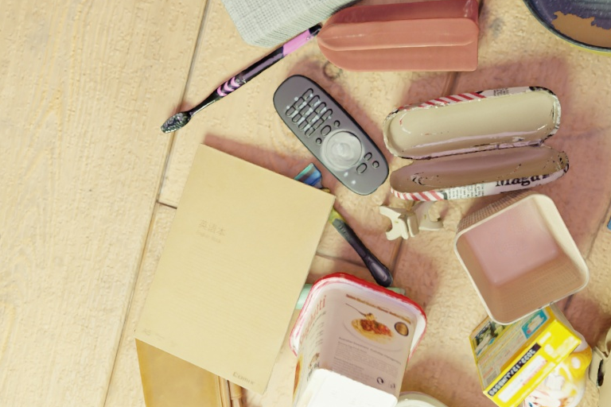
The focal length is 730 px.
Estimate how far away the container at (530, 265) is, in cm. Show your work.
Edge pixels: (492, 203), (545, 306)
Actual size parallel to the image plane ≈ 10.4 cm
Size in the image = sqrt((545 - 492)^2 + (306 - 203)^2) = 116 px
Depth = focal length * actual size / size in the image = 730 * 10.4 / 116 = 65.4 cm
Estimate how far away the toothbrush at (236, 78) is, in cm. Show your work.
Edge pixels: (162, 131), (322, 25)
Actual size parallel to the image plane ≈ 18.6 cm
Size in the image = sqrt((322 - 162)^2 + (131 - 25)^2) = 192 px
Depth = focal length * actual size / size in the image = 730 * 18.6 / 192 = 70.7 cm
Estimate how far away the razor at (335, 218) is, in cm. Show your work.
Edge pixels: (302, 169), (393, 282)
Actual size parallel to the image plane ≈ 14.2 cm
Size in the image = sqrt((393 - 302)^2 + (282 - 169)^2) = 145 px
Depth = focal length * actual size / size in the image = 730 * 14.2 / 145 = 71.5 cm
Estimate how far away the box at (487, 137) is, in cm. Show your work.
Edge pixels: (384, 141), (561, 114)
Actual size parallel to the image plane ≈ 16.2 cm
Size in the image = sqrt((561 - 384)^2 + (141 - 114)^2) = 179 px
Depth = focal length * actual size / size in the image = 730 * 16.2 / 179 = 66.1 cm
